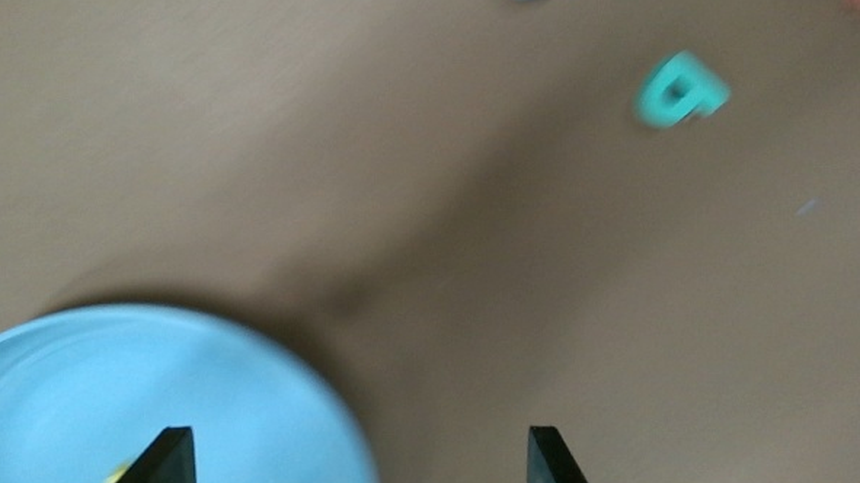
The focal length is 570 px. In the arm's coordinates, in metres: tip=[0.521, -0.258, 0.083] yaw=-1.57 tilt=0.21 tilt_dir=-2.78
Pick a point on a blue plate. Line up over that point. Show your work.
Blue plate: at (56, 402)
Where the gripper would land: (359, 309)
Gap right in the picture ≈ -0.132 m
Gap up in the picture ≈ -0.033 m
Picture right, in the arm's axes = (cos(yaw), sin(yaw)) = (cos(-1.57), sin(-1.57)) = (0.001, -1.000)
Picture up, in the arm's axes = (-sin(yaw), cos(yaw)) = (1.000, 0.001)
Move = gap right × picture right + gap up × picture up = -0.132 × (0.001, -1.000) + (-0.033) × (1.000, 0.001) = (-0.033, 0.132) m
Goal = tip + move = (0.521, -0.258) + (-0.033, 0.132) = (0.488, -0.126) m
Distance to move = √((-0.033)² + 0.132²) = 0.136 m
Lined up to begin with (within 0.02 m)? 0.136 ≥ 0.02, so no
